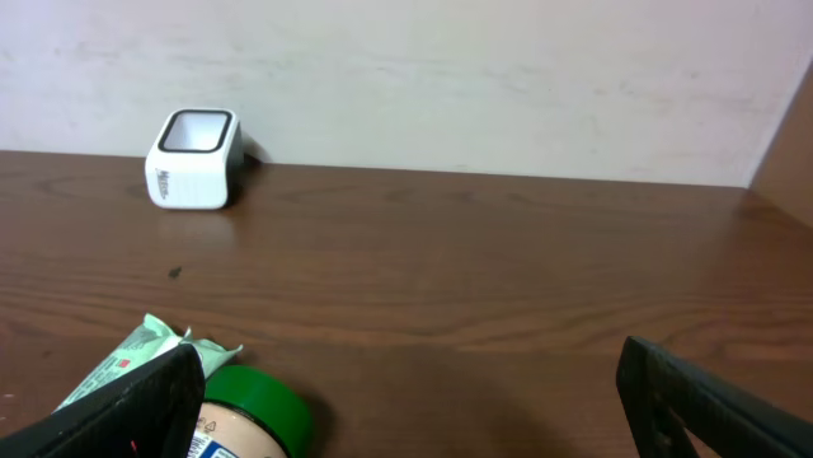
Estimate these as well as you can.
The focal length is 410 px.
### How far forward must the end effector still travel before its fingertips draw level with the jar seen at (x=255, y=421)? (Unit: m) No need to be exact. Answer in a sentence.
To be level with the jar seen at (x=255, y=421), the gripper must still advance 0.07 m.

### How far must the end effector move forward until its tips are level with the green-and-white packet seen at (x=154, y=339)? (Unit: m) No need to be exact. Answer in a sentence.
Depth-wise, along the approach, the green-and-white packet seen at (x=154, y=339) lies in front of the fingers by 0.15 m.

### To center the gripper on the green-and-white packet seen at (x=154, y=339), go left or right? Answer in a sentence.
With respect to the fingers, the green-and-white packet seen at (x=154, y=339) is located on the left.

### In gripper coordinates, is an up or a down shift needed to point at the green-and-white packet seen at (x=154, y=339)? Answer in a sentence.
In gripper coordinates, pointing straight at the green-and-white packet seen at (x=154, y=339) requires the gripper to move down.

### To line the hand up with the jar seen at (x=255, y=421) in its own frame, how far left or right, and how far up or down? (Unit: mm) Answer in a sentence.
To center the jar seen at (x=255, y=421) on the tool axis, the gripper moves 70 mm left and 94 mm down.

